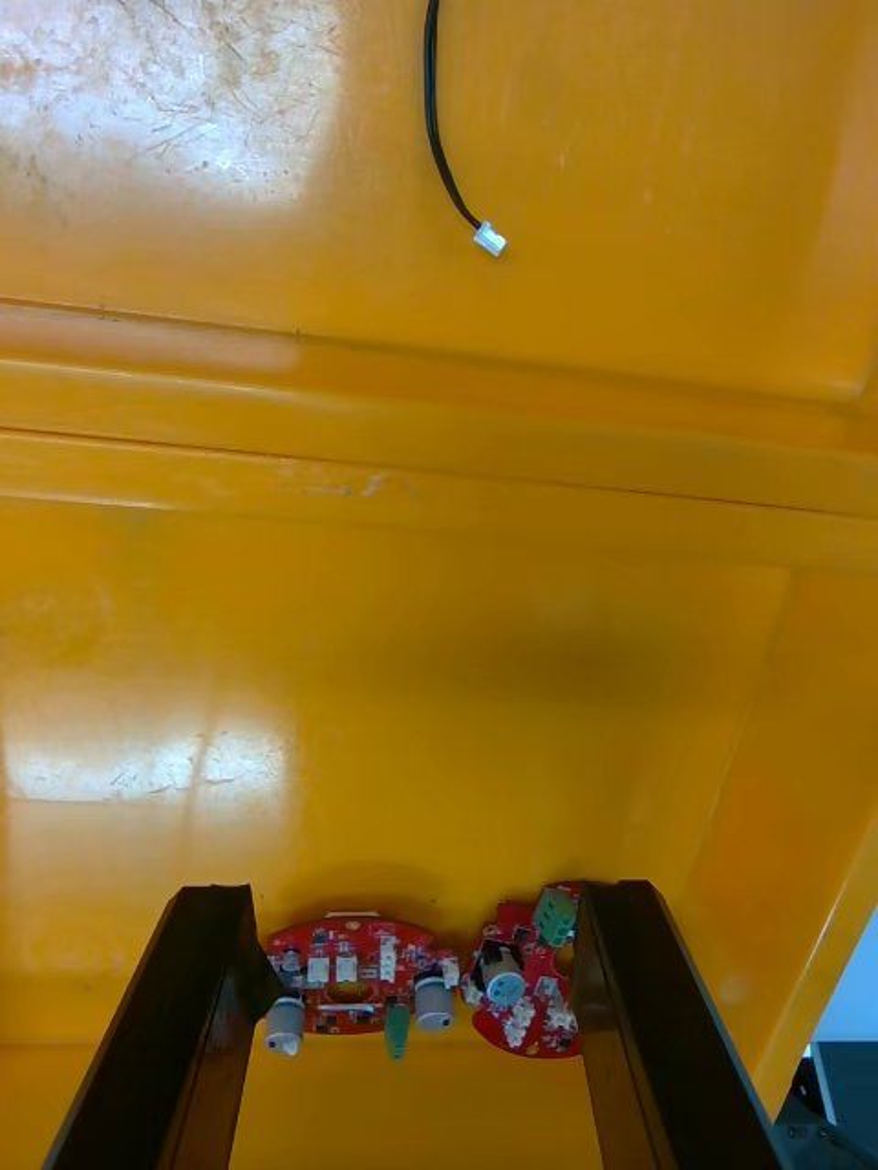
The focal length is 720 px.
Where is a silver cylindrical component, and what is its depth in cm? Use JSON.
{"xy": [284, 1026], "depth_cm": 28.4}
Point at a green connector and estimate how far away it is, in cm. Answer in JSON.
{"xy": [556, 916], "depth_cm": 29.2}
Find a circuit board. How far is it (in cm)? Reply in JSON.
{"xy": [342, 973], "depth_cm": 27.7}
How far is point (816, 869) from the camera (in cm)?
23.4
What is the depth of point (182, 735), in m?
0.25
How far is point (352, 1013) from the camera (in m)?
0.30
